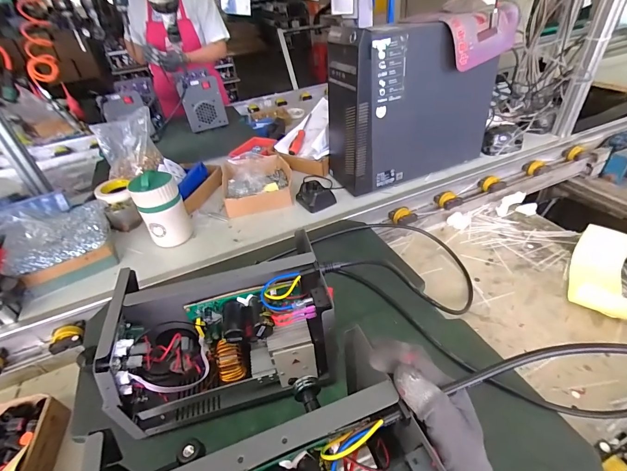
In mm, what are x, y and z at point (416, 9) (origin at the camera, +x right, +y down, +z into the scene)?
(379, -835, 1192)

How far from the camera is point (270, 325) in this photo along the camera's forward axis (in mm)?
388

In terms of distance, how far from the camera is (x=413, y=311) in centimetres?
55.0

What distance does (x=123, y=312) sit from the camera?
14.89 inches

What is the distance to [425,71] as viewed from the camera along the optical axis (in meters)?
0.74

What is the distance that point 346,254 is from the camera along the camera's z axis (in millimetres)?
680

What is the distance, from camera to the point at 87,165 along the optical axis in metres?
1.46

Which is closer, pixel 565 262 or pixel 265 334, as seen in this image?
pixel 265 334

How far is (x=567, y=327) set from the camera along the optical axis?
23.75 inches

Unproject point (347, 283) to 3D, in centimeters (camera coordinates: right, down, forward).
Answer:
(6.4, 8.9, 60.4)

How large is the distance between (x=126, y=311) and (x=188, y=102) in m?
1.15

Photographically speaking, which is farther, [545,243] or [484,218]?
[484,218]

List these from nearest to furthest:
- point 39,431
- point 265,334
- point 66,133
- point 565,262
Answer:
point 265,334, point 39,431, point 565,262, point 66,133

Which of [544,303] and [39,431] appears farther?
[544,303]

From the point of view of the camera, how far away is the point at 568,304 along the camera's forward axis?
64.2 cm

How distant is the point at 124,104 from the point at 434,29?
114.0 cm

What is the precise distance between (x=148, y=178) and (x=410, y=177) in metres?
0.67

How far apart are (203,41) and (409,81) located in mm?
1374

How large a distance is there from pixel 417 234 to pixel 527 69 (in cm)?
80.1

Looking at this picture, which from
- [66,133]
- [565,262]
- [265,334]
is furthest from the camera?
[66,133]

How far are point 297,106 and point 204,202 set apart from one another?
112.9 centimetres

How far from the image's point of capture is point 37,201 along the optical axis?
2.605ft

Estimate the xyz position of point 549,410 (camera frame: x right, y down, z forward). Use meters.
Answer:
(0.300, 0.221, 0.410)
